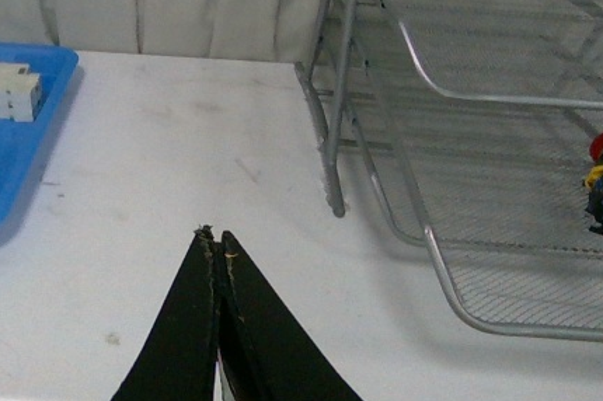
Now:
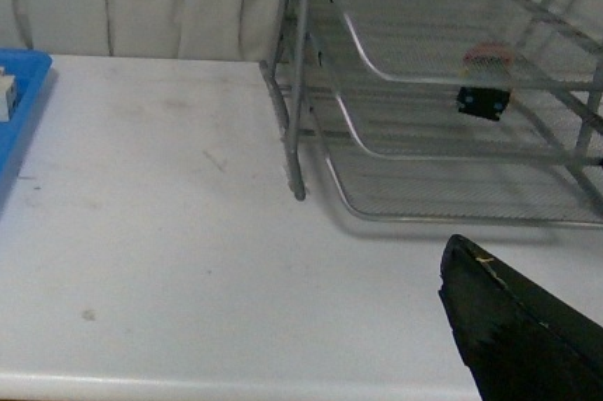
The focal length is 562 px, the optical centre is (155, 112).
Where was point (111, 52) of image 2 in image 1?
[140, 50]
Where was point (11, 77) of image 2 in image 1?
[37, 76]
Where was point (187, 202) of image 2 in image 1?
[218, 216]
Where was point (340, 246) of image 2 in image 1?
[382, 270]
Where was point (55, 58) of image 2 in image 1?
[82, 55]
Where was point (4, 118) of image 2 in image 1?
[28, 118]
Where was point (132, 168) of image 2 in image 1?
[160, 177]
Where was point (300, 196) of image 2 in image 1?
[340, 213]
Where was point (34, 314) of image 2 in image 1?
[55, 336]
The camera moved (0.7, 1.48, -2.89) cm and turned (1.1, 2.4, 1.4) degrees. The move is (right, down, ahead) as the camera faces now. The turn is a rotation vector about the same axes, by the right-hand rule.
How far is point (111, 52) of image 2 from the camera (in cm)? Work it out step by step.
Match in image 1: (140, 50)
Lens distortion: small
With the camera's turn undone = (140, 50) rotated by (-1.1, -2.4, -1.4) degrees = (115, 61)
Disparity in y = 61 - 52 = 9 px, too small to triangulate
Depth ≈ 76.3 cm
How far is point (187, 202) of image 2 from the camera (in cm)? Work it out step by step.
Match in image 1: (218, 216)
Lens distortion: small
With the camera's turn undone = (218, 216) rotated by (-1.1, -2.4, -1.4) degrees = (197, 225)
Disparity in y = 225 - 202 = 23 px
Pixels from centre = 225 - 112 = 113 px
Depth = (focal length * move down - pixels from centre * move ahead) / disparity = (562 * 1.48 - 113 * (-2.89)) / 23 = (831.76 - (-326.57)) / 23 = 1158.33 / 23 = 50.4 cm
